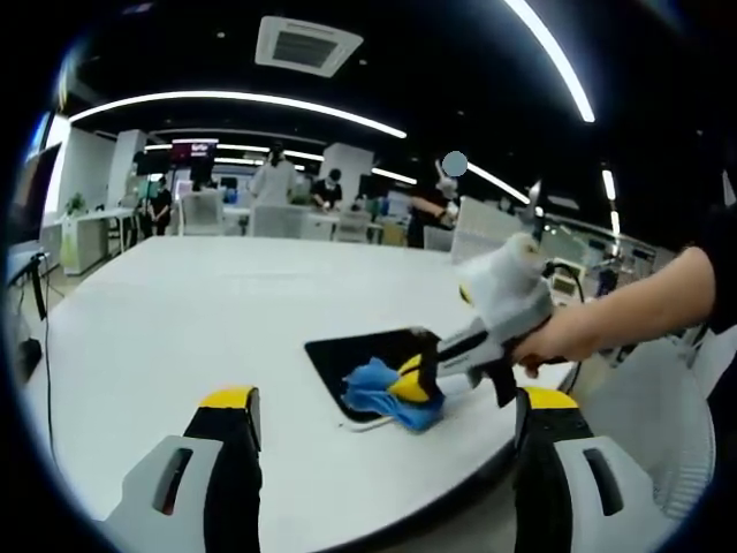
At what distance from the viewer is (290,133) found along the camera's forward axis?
4.811 meters

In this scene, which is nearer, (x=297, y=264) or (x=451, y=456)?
(x=451, y=456)

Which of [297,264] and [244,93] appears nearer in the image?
[297,264]

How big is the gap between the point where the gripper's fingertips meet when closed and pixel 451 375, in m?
0.102

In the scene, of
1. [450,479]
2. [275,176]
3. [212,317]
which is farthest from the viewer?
[275,176]

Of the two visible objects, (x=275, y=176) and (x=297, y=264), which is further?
(x=275, y=176)

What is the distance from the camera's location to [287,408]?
211 mm

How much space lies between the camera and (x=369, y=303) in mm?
533

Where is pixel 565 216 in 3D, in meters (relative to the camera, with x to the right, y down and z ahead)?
(3.887, -1.378, 4.025)

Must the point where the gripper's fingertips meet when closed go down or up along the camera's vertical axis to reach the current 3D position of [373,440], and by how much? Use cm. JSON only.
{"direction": "down", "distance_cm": 10.0}

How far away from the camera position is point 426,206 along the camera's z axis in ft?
5.577

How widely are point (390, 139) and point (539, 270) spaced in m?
6.007

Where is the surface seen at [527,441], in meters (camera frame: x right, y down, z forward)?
(0.054, 0.060, 0.065)

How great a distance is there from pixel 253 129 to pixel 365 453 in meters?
6.143

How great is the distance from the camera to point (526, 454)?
6.1cm

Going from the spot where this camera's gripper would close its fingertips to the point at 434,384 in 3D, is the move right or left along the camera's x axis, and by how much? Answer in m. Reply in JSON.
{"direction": "right", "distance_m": 0.051}

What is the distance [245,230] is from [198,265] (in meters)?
1.854

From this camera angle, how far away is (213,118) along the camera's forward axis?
3.472 metres

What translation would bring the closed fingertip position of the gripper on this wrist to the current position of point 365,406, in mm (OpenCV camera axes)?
(-16, 81, 109)

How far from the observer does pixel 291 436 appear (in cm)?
18.0

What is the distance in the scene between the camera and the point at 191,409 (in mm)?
161

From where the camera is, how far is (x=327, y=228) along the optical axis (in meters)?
3.067

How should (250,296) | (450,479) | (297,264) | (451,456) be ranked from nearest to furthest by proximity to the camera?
(450,479) → (451,456) → (250,296) → (297,264)

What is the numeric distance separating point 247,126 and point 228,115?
55.8cm

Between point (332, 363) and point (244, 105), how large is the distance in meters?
5.802

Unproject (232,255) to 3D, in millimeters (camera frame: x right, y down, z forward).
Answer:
(-496, -84, 693)

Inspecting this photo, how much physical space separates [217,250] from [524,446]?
0.921m
